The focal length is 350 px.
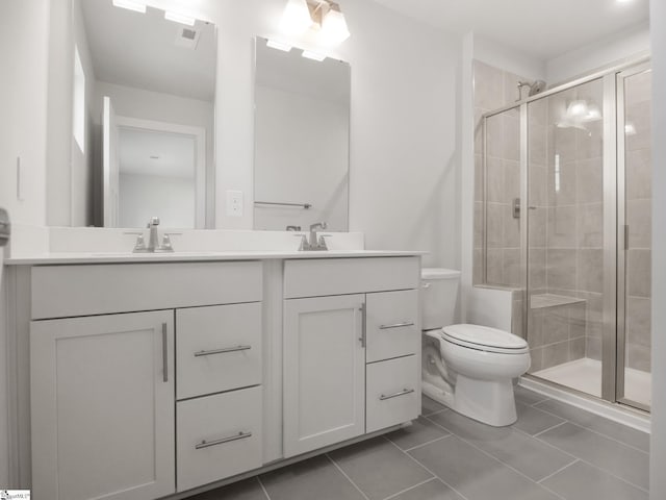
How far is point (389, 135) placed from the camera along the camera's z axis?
2.21m

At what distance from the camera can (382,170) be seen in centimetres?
219

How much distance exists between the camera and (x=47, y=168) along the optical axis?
128 cm

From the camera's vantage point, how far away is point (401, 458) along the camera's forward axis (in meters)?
1.45

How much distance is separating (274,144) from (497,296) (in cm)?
169

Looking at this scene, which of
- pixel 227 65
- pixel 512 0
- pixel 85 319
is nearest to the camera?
pixel 85 319

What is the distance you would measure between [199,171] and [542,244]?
7.45 feet

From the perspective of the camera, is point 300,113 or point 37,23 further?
point 300,113

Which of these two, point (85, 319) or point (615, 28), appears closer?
point (85, 319)

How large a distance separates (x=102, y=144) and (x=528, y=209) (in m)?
2.51

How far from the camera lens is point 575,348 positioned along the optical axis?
234 cm

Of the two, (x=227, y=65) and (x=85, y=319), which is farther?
(x=227, y=65)

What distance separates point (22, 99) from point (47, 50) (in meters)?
0.34

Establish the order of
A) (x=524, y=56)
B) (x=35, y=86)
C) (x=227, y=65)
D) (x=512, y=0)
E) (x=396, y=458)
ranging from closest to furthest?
(x=35, y=86), (x=396, y=458), (x=227, y=65), (x=512, y=0), (x=524, y=56)

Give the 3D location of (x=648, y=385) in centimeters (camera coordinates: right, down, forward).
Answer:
(178, 77, 195)

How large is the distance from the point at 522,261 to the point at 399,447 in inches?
60.3

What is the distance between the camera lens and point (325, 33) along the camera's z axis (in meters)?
1.92

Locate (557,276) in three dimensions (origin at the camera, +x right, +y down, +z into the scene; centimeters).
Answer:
(158, 19, 243)

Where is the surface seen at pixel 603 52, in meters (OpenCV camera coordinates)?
(1.93, -1.41, 2.47)

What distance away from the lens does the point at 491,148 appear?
2455 millimetres

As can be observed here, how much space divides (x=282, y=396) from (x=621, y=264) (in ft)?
6.31

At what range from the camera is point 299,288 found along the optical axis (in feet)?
4.37

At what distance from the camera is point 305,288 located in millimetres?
1346
